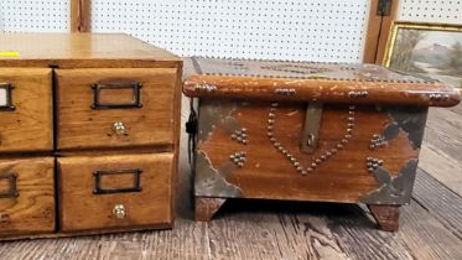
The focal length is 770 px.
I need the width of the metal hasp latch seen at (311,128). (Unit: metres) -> 0.020
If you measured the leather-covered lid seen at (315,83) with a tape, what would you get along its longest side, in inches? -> 14.0
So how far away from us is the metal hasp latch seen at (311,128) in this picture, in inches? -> 41.0
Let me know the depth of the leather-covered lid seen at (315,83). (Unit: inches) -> 40.0
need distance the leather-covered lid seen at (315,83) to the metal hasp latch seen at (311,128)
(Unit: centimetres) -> 6.4
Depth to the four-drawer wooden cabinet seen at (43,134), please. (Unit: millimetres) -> 964
